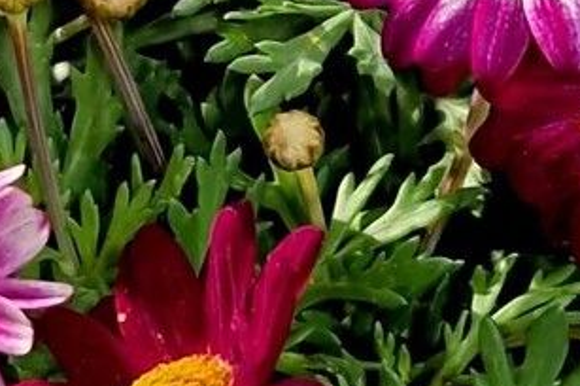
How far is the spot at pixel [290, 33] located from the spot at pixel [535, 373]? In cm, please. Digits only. 5.3
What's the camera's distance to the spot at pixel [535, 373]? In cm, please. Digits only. 29.2
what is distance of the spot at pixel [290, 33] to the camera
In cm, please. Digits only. 32.5
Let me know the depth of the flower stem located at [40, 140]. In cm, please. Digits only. 29.7
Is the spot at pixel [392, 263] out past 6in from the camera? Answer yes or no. Yes.
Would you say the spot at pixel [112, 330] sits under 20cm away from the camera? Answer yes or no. No.
